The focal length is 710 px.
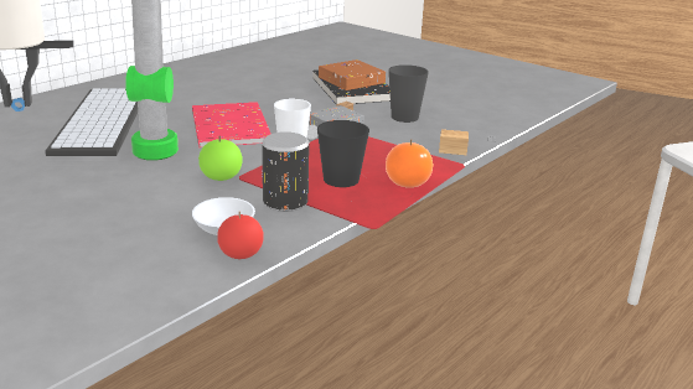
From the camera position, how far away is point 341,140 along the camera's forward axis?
45.45 inches

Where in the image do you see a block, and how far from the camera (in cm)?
[454,141], 134.8 cm

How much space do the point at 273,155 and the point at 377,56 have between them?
961 millimetres

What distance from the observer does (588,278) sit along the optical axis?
210.9 centimetres

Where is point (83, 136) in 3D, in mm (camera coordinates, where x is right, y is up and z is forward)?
(-503, 110, 1328)

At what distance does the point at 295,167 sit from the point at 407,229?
50.08 inches

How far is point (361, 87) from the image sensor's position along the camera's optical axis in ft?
5.390

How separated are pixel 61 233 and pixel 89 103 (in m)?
0.540

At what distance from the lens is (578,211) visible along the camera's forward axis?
2.486 meters

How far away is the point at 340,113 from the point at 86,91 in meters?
0.623

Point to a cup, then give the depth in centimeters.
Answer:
[407,92], 146.5 centimeters

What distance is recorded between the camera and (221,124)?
142.3cm

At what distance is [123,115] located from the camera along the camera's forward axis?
1.435m

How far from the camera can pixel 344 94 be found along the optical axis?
159.5cm

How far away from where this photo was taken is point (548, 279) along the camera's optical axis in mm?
2094

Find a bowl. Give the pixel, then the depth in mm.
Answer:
(220, 212), 1093 mm

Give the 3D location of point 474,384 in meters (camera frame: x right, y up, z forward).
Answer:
(0.295, -0.441, 1.679)
